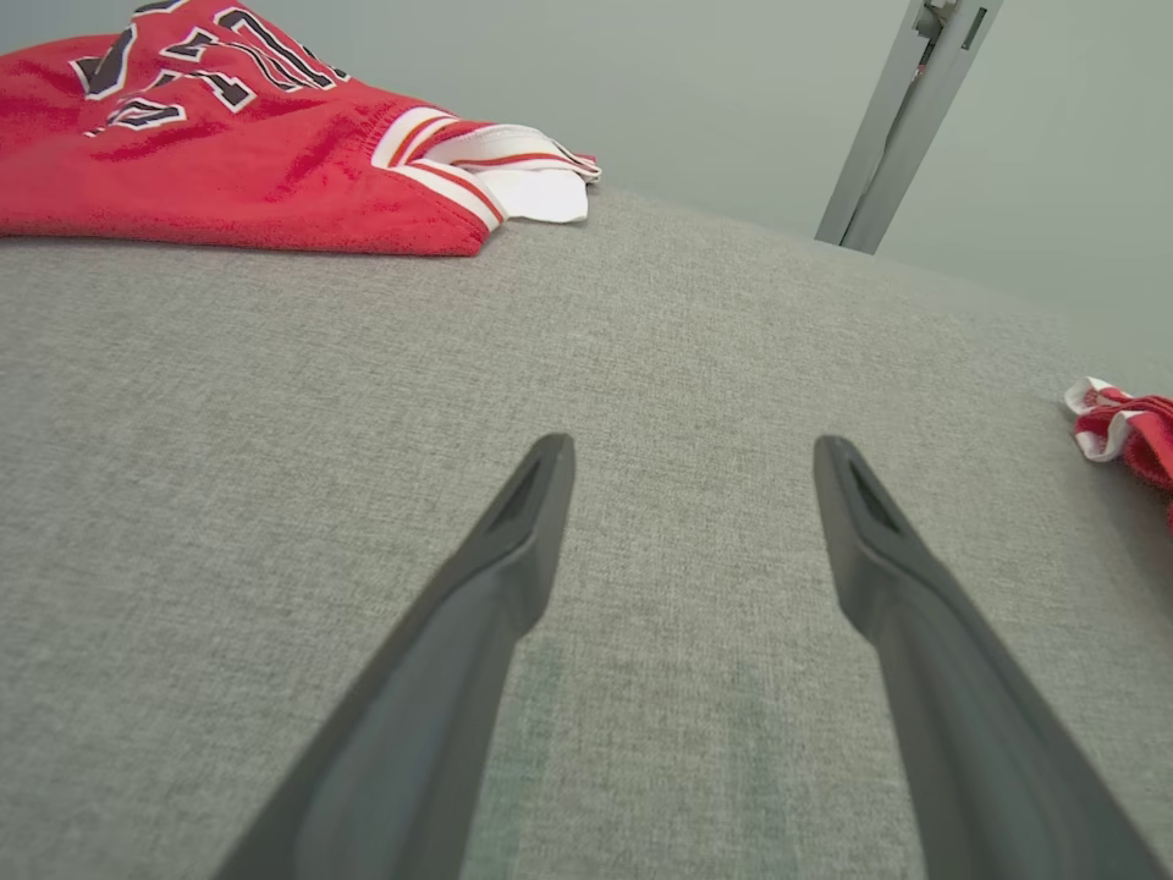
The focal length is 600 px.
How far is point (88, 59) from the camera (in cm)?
27.6
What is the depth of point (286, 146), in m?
0.244
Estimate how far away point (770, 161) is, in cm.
61.9
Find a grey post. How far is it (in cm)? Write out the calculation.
Pixel: (908, 109)
Endpoints: (870, 100), (937, 133)
Apparent size = sqrt((937 - 870)**2 + (133 - 100)**2) = 75 px
Actual size ~ 7.8 cm
Depth = focal length * actual size / apparent size = 600 * 7.8 / 75 = 62.4 cm
